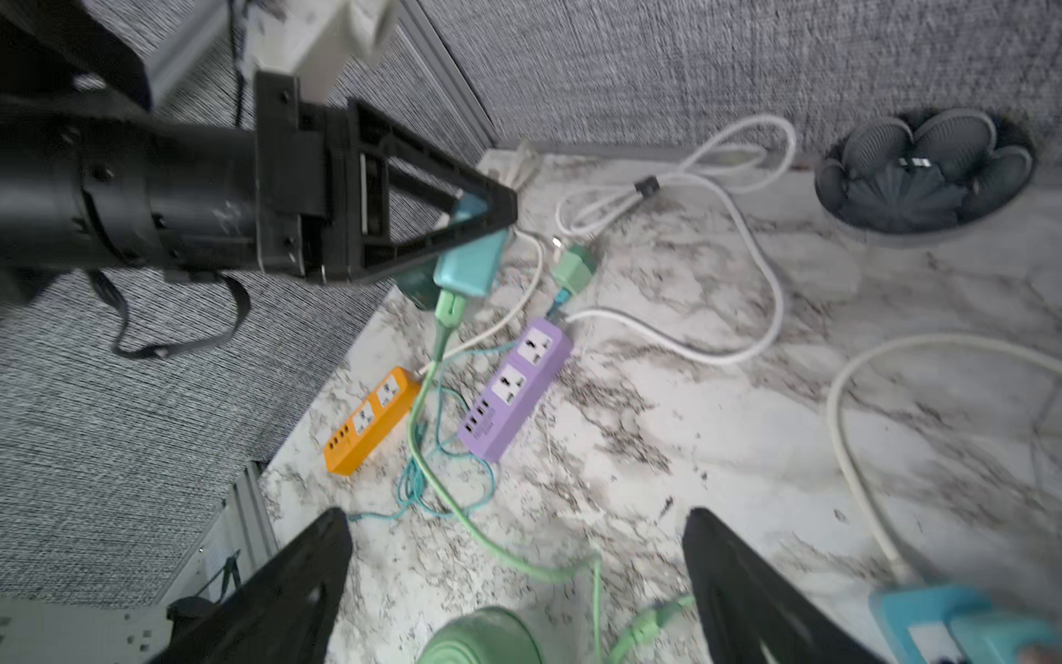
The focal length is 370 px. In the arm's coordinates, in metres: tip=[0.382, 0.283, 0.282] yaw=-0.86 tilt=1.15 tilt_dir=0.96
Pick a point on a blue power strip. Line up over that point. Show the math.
Blue power strip: pixel (914, 616)
Going straight down, the gripper lands at: (688, 585)
Error right in the picture ≈ 0.118 m
Error up in the picture ≈ -0.016 m
Picture right, in the arm's axes = (cos(yaw), sin(yaw)) = (cos(-0.86), sin(-0.86)) = (0.652, -0.758)
Picture up, in the arm's axes = (-sin(yaw), cos(yaw)) = (0.758, 0.652)
Move = error right * picture right + error up * picture up = 0.118 * (0.652, -0.758) + (-0.016) * (0.758, 0.652) = (0.065, -0.100) m
New position = tip + move = (0.382, 0.283) + (0.065, -0.100) = (0.447, 0.183) m
Distance to move = sqrt(0.065^2 + (-0.100)^2) = 0.119 m
Lined up to begin with (within 0.02 m)? 0.119 >= 0.02, so no
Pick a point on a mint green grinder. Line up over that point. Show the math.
Mint green grinder: pixel (479, 634)
Going straight down, the gripper lands at: (688, 585)
Error right in the picture ≈ -0.124 m
Error up in the picture ≈ -0.028 m
Picture right, in the arm's axes = (cos(yaw), sin(yaw)) = (cos(-0.86), sin(-0.86)) = (0.652, -0.758)
Picture up, in the arm's axes = (-sin(yaw), cos(yaw)) = (0.758, 0.652)
Move = error right * picture right + error up * picture up = -0.124 * (0.652, -0.758) + (-0.028) * (0.758, 0.652) = (-0.102, 0.076) m
New position = tip + move = (0.382, 0.283) + (-0.102, 0.076) = (0.280, 0.359) m
Distance to move = sqrt((-0.102)^2 + 0.076^2) = 0.127 m
Lined up to begin with (within 0.02 m)? 0.127 >= 0.02, so no
